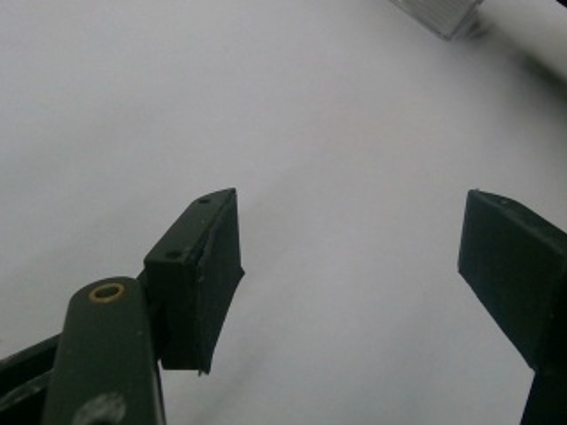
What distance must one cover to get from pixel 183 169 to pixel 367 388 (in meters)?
0.132

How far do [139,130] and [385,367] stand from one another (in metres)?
0.163

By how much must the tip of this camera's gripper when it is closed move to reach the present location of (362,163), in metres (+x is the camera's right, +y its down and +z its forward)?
(0.028, -0.031, 0.114)

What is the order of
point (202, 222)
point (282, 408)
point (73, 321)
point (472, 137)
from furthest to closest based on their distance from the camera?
point (472, 137) → point (282, 408) → point (202, 222) → point (73, 321)

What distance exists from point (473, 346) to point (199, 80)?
20.5cm

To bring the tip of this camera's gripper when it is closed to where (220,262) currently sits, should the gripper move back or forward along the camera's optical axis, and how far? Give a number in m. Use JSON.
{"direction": "back", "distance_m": 0.022}

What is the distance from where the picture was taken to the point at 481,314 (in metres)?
0.196

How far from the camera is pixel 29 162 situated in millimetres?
173

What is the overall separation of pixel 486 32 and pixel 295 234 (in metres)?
0.298

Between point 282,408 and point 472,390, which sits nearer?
point 282,408

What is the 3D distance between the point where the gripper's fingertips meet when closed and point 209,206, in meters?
0.039

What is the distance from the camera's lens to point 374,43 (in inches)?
11.27

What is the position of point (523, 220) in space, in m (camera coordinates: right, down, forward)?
(0.054, 0.002, 0.082)

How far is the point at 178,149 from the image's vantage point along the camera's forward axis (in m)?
0.196

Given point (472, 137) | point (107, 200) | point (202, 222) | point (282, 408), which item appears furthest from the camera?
point (472, 137)

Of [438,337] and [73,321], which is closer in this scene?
[73,321]

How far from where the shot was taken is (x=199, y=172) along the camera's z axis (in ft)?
0.632

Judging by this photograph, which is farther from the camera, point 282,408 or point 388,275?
point 388,275

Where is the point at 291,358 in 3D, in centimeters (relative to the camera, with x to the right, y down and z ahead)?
(0.4, 6.1, 16.1)

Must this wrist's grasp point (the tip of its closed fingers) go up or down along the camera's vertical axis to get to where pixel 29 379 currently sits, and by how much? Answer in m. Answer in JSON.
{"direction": "down", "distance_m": 0.024}

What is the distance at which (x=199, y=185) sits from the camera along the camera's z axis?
0.189m

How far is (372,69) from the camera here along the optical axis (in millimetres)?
270

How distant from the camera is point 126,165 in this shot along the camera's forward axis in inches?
7.27

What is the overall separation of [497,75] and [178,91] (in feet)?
0.866

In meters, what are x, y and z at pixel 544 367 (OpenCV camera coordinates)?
(0.053, 0.032, 0.074)

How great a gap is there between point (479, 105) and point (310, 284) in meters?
0.210

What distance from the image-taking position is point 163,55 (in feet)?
0.736
